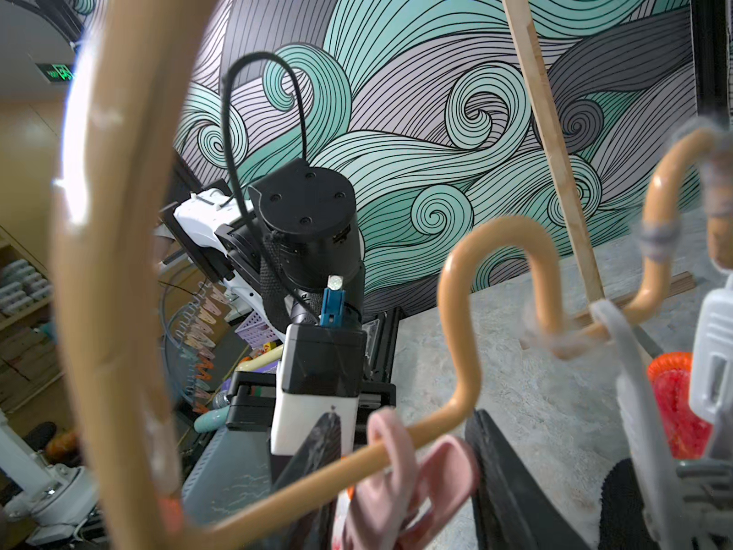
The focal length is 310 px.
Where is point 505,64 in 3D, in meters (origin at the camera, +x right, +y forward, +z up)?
(0.262, 0.553, 0.370)

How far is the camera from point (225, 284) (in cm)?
47.5

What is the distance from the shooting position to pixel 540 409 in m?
0.430

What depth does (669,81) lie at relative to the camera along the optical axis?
1.657 ft

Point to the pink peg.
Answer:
[395, 456]

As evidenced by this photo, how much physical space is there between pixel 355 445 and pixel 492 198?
60.7 cm

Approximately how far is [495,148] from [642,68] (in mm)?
277

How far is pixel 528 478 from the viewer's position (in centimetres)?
6.2

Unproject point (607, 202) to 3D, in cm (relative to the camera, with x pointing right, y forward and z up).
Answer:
(52.4, 61.6, 14.7)

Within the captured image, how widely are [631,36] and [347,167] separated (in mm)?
575

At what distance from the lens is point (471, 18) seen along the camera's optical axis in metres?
0.536

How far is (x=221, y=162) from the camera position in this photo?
2.505 feet

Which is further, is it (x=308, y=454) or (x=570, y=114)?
(x=570, y=114)

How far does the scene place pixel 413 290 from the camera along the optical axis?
31.94 inches

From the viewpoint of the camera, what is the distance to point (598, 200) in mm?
618

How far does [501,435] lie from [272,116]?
0.747 meters

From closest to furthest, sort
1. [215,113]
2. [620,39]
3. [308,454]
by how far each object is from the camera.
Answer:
[308,454], [620,39], [215,113]

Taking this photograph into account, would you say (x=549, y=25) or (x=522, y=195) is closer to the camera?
(x=549, y=25)
